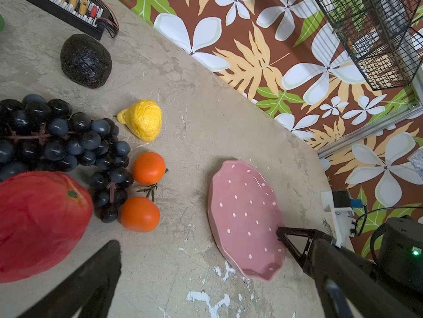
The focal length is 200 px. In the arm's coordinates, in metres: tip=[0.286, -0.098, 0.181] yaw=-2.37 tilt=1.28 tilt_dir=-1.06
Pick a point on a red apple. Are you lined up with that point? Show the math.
Red apple: at (21, 226)
Going straight down, the gripper lands at: (101, 291)
Offset right in the picture: about -0.079 m
Offset up in the picture: about 0.022 m
Picture right, in the arm's axes = (cos(yaw), sin(yaw)) = (cos(-2.37), sin(-2.37)) = (-0.717, -0.697)
Picture up, in the arm's axes = (-sin(yaw), cos(yaw)) = (0.697, -0.717)
Move = offset right * picture right + offset up * picture up = -0.079 * (-0.717, -0.697) + 0.022 * (0.697, -0.717) = (0.072, 0.039) m
Target = tip + move = (0.286, -0.098) + (0.072, 0.039) = (0.358, -0.059) m
Length of the move = sqrt(0.072^2 + 0.039^2) = 0.082 m
Lined up (within 0.02 m)? 0.082 >= 0.02, so no
